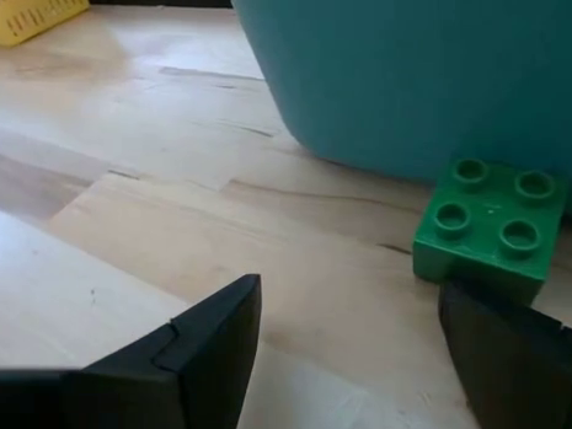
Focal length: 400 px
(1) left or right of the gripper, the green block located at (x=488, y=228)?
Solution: Right.
